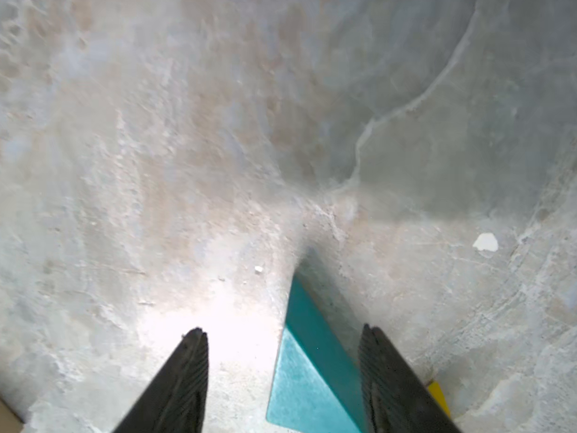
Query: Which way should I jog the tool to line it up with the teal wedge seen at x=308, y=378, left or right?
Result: right
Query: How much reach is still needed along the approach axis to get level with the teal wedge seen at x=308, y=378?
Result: 1.4 cm
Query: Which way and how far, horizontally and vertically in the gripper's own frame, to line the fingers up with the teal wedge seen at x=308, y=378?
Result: right 1.0 cm, down 2.4 cm
